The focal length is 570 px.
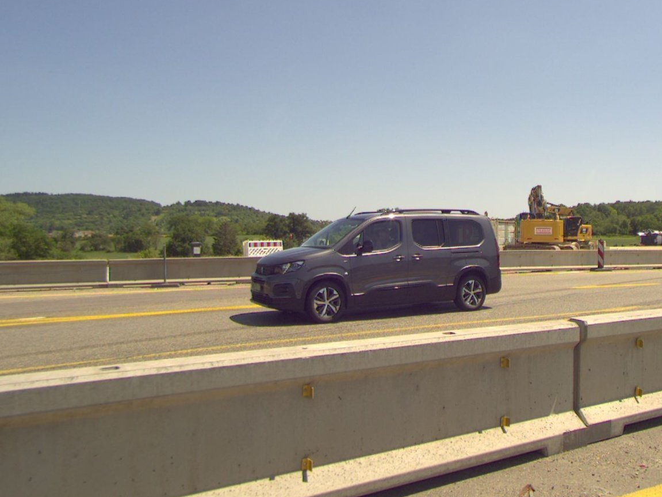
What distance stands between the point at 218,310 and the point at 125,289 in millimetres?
5724

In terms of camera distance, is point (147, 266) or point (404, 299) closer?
point (404, 299)

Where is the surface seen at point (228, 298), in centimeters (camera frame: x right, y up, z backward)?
(-207, -98, -1202)

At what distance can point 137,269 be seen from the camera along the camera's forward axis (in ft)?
57.7

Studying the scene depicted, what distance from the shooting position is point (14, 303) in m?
12.0

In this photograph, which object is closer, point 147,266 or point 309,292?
point 309,292

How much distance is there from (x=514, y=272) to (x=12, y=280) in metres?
14.8

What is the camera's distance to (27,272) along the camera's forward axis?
55.0 ft

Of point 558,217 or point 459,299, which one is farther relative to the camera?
point 558,217

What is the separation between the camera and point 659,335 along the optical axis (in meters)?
4.27

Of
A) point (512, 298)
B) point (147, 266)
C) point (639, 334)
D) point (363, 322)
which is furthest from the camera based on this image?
point (147, 266)

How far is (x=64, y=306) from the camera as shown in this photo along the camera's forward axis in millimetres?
11049

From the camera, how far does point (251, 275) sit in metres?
18.4

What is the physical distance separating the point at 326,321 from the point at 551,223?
33601 mm

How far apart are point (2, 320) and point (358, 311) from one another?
18.1ft

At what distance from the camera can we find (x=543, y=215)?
126ft

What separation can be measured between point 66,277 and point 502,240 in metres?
12.5

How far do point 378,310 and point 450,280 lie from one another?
152 centimetres

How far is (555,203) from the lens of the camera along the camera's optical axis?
47.6 m

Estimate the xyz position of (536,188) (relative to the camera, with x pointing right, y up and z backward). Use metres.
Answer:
(15.55, 4.29, -41.12)

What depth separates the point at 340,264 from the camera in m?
9.39

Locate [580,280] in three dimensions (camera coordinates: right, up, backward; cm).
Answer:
(699, -89, -1529)

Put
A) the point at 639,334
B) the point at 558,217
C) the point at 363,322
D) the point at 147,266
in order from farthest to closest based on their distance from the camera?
the point at 558,217 > the point at 147,266 > the point at 363,322 > the point at 639,334
